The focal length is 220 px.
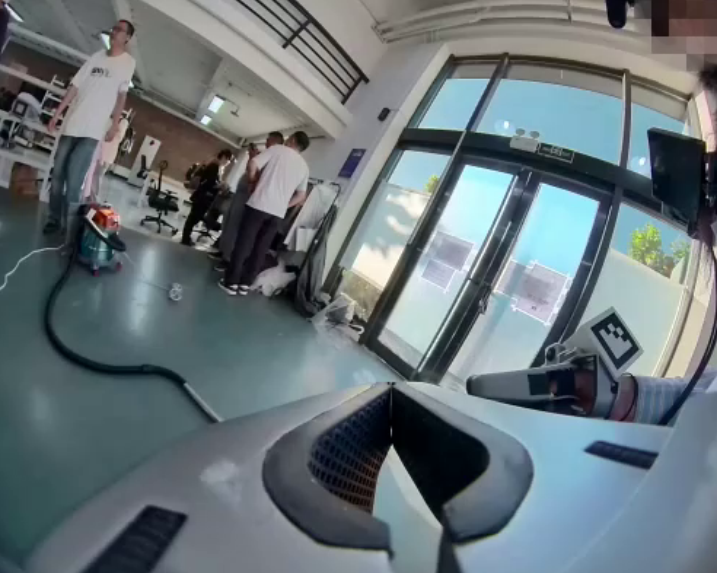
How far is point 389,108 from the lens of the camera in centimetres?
238.9

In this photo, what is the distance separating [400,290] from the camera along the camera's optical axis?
2.295 meters

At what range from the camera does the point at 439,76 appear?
88.58 inches

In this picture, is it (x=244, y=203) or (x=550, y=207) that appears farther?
(x=244, y=203)

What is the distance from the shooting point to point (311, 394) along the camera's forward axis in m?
1.353

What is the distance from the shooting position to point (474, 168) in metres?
1.931

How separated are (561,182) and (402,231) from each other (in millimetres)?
1692

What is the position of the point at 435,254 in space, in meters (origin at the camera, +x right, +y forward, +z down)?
(0.766, 2.103, -0.322)

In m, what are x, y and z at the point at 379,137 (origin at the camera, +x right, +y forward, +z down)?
(0.225, 2.405, -1.859)

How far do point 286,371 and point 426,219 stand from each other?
1908mm

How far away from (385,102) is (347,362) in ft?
10.786

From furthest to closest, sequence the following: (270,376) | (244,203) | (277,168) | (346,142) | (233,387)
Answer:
(346,142) > (244,203) > (277,168) > (270,376) > (233,387)

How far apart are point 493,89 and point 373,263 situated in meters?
2.644

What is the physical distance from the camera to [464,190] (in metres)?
1.981

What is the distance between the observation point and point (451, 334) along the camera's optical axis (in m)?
1.874

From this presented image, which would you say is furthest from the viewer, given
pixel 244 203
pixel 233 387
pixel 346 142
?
pixel 346 142

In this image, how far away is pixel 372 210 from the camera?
2727 millimetres

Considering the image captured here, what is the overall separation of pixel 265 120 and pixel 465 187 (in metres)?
4.227

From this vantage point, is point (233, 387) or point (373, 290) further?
point (373, 290)

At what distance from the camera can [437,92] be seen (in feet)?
7.532

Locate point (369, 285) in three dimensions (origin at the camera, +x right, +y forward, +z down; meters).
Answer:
(0.127, 2.586, -0.016)

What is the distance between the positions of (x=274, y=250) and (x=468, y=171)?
2.517 metres
